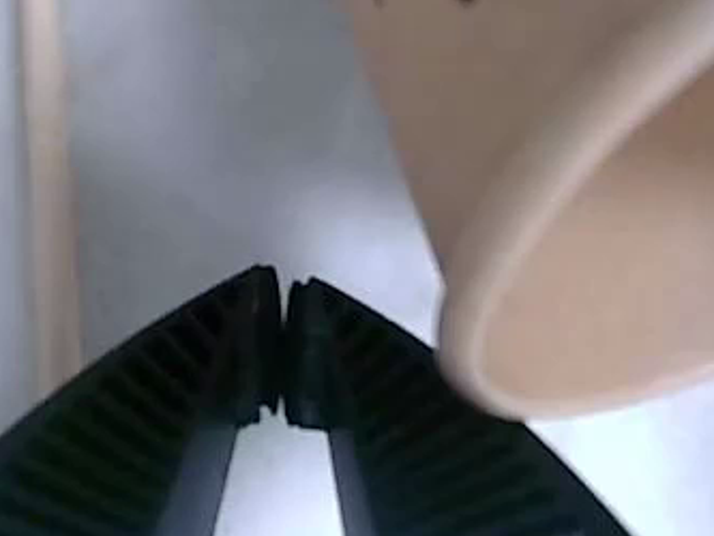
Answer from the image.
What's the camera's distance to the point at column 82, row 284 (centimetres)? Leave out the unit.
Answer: 13.3
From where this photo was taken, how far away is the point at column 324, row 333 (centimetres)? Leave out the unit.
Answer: 11.8
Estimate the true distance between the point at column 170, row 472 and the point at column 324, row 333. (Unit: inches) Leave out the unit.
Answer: 1.1
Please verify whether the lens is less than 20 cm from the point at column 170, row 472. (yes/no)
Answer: Yes
